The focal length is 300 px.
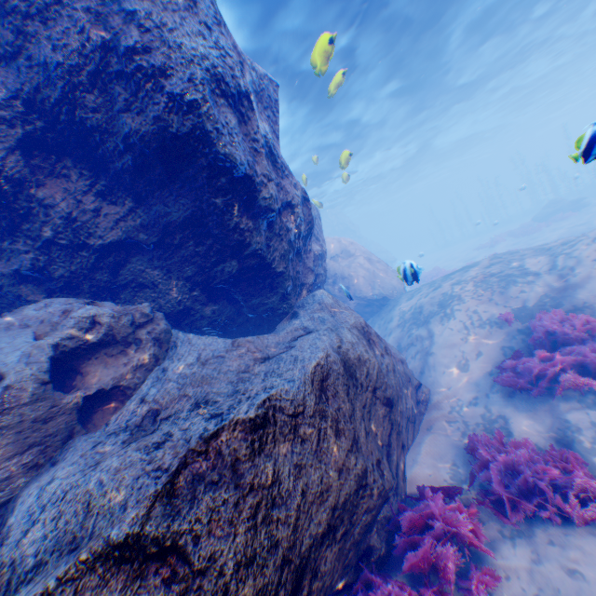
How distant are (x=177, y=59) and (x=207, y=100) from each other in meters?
0.57

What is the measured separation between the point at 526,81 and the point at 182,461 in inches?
1575

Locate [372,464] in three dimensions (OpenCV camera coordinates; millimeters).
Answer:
(919, 2062, 3697)

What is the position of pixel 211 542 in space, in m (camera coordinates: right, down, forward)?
(-0.62, 1.75, 2.13)

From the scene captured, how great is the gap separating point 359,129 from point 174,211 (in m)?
21.2

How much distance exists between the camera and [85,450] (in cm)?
306

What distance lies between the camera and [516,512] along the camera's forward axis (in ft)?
13.7

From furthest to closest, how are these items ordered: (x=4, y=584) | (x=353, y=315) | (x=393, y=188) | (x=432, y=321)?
(x=393, y=188) → (x=432, y=321) → (x=353, y=315) → (x=4, y=584)

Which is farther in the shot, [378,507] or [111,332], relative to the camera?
[111,332]

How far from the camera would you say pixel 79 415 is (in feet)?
12.4

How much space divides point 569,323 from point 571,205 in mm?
27369

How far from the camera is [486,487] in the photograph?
4.71 meters

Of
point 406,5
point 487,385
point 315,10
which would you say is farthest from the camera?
point 406,5

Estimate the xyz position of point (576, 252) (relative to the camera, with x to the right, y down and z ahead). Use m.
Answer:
(7.40, -1.20, 7.90)

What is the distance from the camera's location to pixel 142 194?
4684 mm

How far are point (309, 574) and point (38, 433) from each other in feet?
10.8

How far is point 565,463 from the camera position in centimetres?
460

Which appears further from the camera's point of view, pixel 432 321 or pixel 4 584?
pixel 432 321

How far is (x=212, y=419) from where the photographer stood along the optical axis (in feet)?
9.09

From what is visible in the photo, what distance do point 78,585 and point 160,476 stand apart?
0.66 m

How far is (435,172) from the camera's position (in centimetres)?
5403

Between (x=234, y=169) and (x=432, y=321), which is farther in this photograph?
(x=432, y=321)

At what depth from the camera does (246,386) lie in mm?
3492
